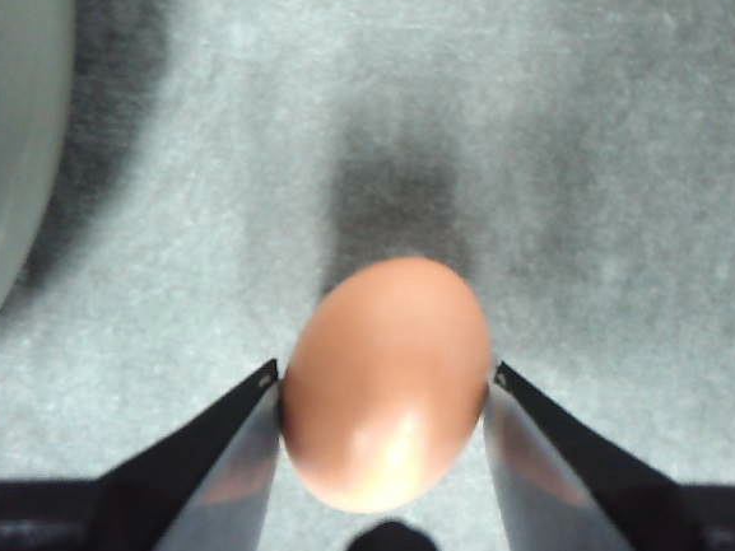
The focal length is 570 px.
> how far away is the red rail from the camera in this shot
no red rail in this image
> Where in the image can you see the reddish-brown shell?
(386, 381)
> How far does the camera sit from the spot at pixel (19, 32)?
0.106 m
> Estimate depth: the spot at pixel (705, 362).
0.135 m
